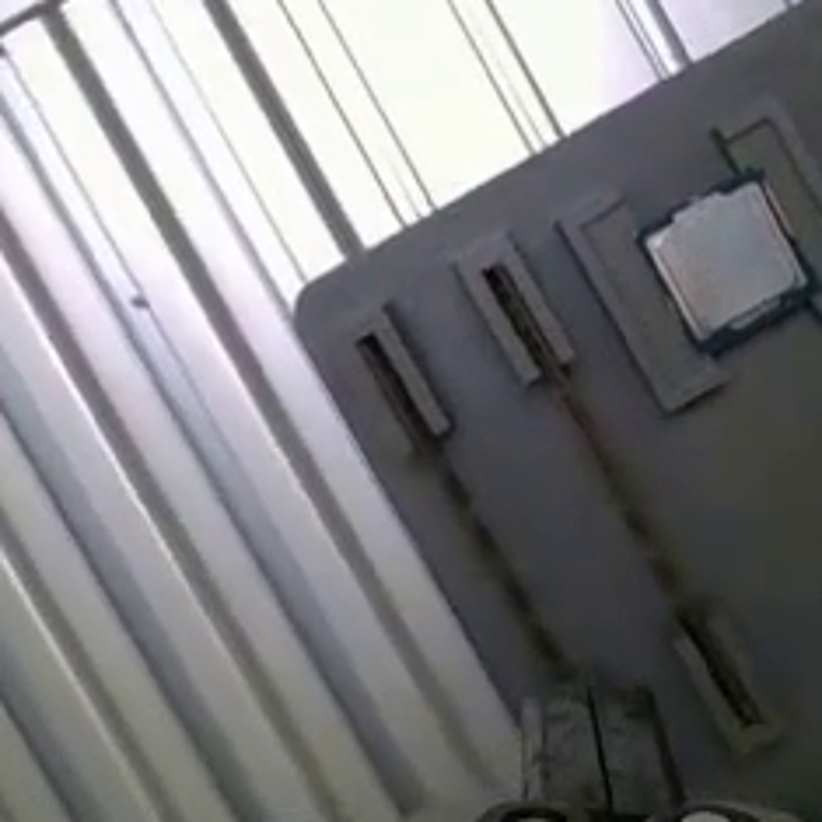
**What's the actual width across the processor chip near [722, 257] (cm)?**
3.3 centimeters.

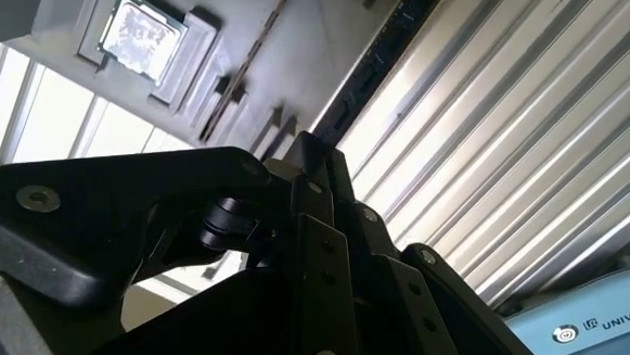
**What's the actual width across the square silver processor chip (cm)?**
3.6 centimeters.

